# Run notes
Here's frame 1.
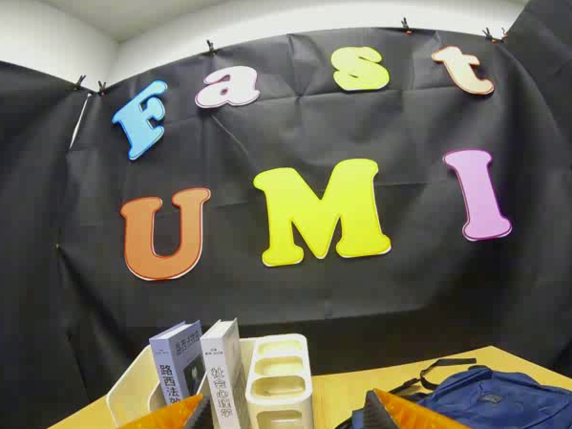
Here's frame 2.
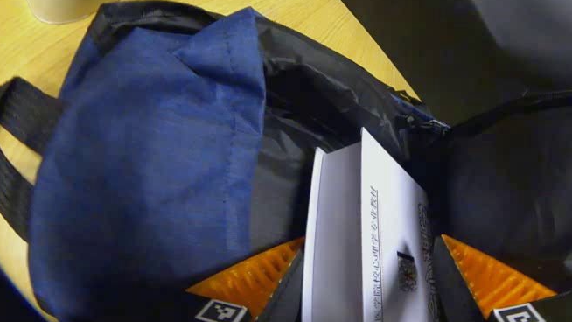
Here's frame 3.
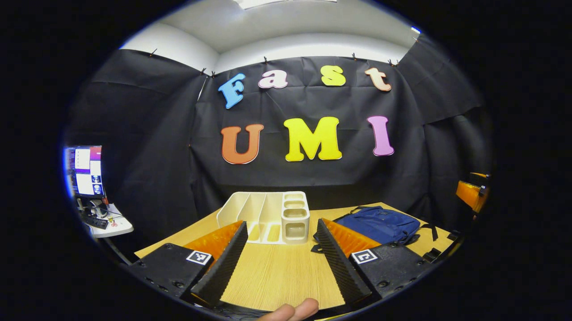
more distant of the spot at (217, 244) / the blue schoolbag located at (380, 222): The blue schoolbag located at (380, 222).
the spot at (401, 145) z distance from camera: 652 millimetres.
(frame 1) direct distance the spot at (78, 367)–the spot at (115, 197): 661 millimetres.
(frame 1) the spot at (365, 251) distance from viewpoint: 751 millimetres.
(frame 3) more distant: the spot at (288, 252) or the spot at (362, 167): The spot at (362, 167).
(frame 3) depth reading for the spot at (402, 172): 630 millimetres.
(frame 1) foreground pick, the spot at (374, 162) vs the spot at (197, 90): The spot at (374, 162).
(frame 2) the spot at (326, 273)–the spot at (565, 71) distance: 500 millimetres.
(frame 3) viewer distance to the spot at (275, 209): 630 millimetres.
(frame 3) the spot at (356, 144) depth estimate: 771 millimetres.
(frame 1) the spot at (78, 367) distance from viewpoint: 704 millimetres.
